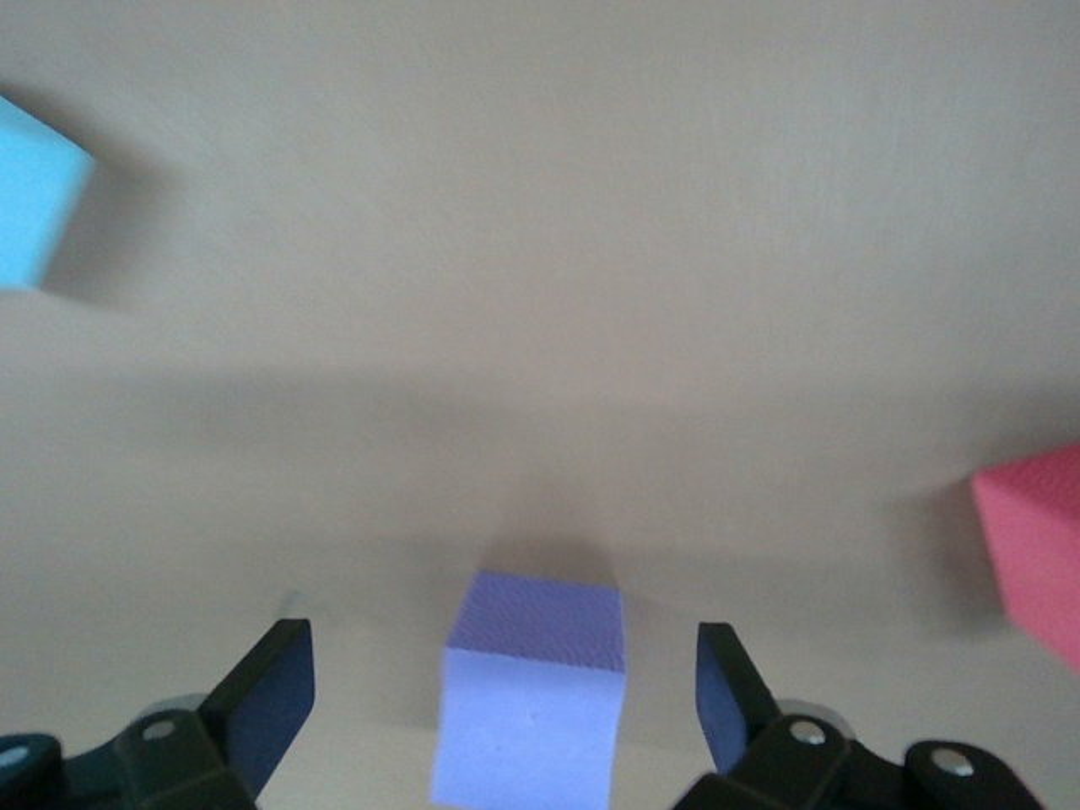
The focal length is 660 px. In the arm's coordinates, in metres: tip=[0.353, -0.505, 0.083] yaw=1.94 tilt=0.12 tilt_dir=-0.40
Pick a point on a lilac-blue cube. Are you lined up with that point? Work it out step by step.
Lilac-blue cube: pixel (532, 685)
Going straight down, the gripper lands at: (538, 529)
Gap right in the picture: about 0.003 m
Gap up in the picture: about -0.029 m
Picture right, in the arm's axes = (cos(yaw), sin(yaw)) = (cos(1.94), sin(1.94)) = (-0.361, 0.933)
Picture up, in the arm's axes = (-sin(yaw), cos(yaw)) = (-0.933, -0.361)
Move = gap right * picture right + gap up * picture up = 0.003 * (-0.361, 0.933) + (-0.029) * (-0.933, -0.361) = (0.026, 0.013) m
New position = tip + move = (0.353, -0.505) + (0.026, 0.013) = (0.379, -0.492) m
Distance to move = sqrt(0.026^2 + 0.013^2) = 0.029 m
Lined up (within 0.02 m)? 0.029 >= 0.02, so no
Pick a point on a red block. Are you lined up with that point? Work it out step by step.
Red block: pixel (1035, 540)
Going straight down, the gripper lands at: (538, 529)
Gap right in the picture: about 0.165 m
Gap up in the picture: about 0.008 m
Picture right, in the arm's axes = (cos(yaw), sin(yaw)) = (cos(1.94), sin(1.94)) = (-0.361, 0.933)
Picture up, in the arm's axes = (-sin(yaw), cos(yaw)) = (-0.933, -0.361)
Move = gap right * picture right + gap up * picture up = 0.165 * (-0.361, 0.933) + 0.008 * (-0.933, -0.361) = (-0.067, 0.151) m
New position = tip + move = (0.353, -0.505) + (-0.067, 0.151) = (0.286, -0.354) m
Distance to move = sqrt((-0.067)^2 + 0.151^2) = 0.165 m
Lined up (within 0.02 m)? 0.165 >= 0.02, so no
